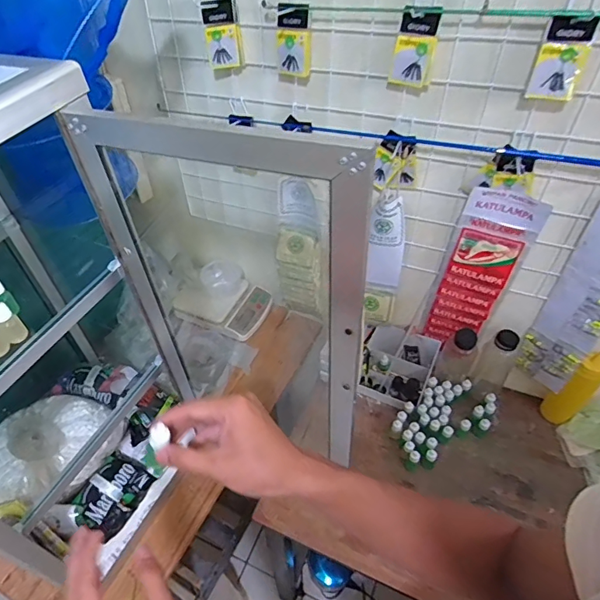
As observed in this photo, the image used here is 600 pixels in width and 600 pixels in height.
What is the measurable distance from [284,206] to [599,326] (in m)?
0.57

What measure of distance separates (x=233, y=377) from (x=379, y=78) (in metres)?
0.61

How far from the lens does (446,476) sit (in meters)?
0.92

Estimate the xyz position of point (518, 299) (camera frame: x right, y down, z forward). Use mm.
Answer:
(390, 1, 874)

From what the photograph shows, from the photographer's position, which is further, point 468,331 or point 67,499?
point 468,331

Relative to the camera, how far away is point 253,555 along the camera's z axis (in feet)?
4.69

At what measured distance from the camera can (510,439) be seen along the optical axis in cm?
96.3

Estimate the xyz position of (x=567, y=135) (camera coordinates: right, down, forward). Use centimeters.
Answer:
(35.7, -22.2, 67.1)

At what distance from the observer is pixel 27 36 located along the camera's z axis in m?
0.51

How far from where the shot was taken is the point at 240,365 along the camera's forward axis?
97.5 centimetres

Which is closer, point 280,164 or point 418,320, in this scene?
point 280,164

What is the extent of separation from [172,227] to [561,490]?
98.2cm

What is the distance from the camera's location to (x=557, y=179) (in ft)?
2.34

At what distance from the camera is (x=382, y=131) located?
75.6cm

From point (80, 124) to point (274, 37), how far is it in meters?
0.43

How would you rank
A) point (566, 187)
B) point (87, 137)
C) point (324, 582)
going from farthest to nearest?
point (324, 582), point (566, 187), point (87, 137)

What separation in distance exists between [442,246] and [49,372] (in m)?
0.98

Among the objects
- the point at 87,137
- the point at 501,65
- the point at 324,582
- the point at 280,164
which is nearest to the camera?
the point at 280,164

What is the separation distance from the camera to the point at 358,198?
1.144 feet

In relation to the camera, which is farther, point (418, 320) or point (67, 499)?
point (418, 320)

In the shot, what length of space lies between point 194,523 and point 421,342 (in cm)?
59.4

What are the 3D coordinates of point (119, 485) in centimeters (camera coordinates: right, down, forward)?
(-30.3, 31.1, 72.1)

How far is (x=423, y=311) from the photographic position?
0.98 meters
